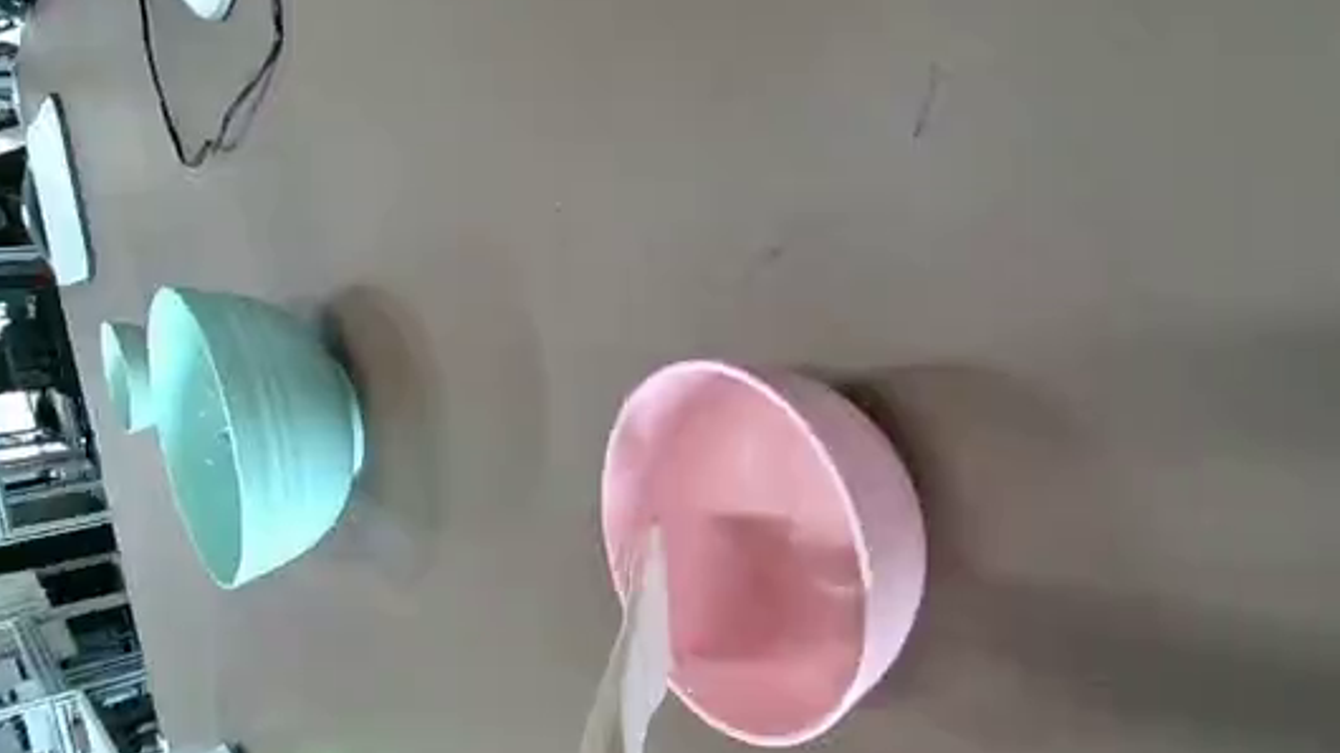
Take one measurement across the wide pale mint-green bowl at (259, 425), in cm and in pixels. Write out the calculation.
Physical size ≈ 16.9 cm
Opposite edges: (226, 294), (293, 558)
Apparent size = √((293 - 226)² + (558 - 294)²) = 272 px
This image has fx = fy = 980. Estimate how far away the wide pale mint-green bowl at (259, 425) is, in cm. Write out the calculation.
Distance from the camera = focal length · physical size / apparent size = 980 · 16.9 / 272 = 60.9 cm
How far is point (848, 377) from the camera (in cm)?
32.0
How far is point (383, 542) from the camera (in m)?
0.677
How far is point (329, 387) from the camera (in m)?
0.620
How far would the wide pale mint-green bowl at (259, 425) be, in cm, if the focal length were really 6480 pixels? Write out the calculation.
Distance from the camera = focal length · physical size / apparent size = 6480 · 16.9 / 272 = 402.6 cm
